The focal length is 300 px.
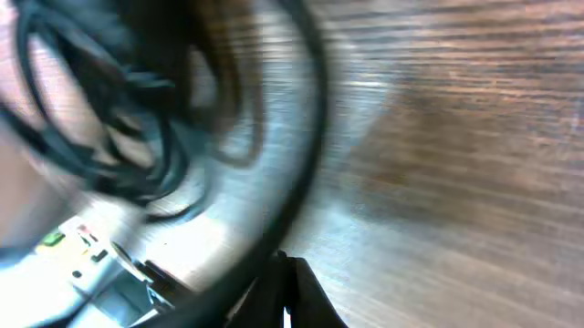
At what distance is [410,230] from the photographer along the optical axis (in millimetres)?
83

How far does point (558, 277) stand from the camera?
0.214 ft

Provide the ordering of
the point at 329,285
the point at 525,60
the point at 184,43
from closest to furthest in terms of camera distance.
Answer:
1. the point at 525,60
2. the point at 184,43
3. the point at 329,285

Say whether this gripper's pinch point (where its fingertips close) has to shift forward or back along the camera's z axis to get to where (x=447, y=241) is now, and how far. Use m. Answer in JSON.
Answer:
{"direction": "back", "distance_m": 0.017}

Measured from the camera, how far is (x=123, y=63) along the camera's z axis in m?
0.113

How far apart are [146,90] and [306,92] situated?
0.074 metres

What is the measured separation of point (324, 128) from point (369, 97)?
0.64 inches

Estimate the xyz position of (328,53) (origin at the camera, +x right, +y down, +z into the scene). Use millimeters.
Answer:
(8, -24, 64)

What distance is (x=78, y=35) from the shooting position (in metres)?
0.119

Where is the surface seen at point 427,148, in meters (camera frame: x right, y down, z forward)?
(0.030, -0.003, 0.064)

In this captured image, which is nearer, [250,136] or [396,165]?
[396,165]

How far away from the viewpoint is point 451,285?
88 mm

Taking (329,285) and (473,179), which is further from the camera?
(329,285)

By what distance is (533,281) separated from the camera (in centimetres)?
7.0

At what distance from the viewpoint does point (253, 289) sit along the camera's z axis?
0.230 feet

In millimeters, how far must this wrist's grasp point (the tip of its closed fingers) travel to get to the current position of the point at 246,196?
43

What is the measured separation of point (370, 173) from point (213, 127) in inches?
2.34

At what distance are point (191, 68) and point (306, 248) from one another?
0.083m

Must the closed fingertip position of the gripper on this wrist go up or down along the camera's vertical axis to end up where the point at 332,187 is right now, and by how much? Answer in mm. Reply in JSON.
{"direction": "up", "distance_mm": 27}

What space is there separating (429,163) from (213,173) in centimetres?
9.2

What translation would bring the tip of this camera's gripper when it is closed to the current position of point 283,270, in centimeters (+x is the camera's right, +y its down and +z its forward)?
(-0.1, -0.5, -1.3)

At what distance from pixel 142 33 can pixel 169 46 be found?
12 mm

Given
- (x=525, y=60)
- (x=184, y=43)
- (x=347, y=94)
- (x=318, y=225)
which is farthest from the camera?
(x=318, y=225)

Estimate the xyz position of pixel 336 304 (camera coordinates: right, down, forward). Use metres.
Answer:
(0.023, 0.070, 0.146)

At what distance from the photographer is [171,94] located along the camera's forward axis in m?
0.109

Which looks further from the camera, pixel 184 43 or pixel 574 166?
pixel 184 43

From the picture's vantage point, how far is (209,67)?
0.292 ft
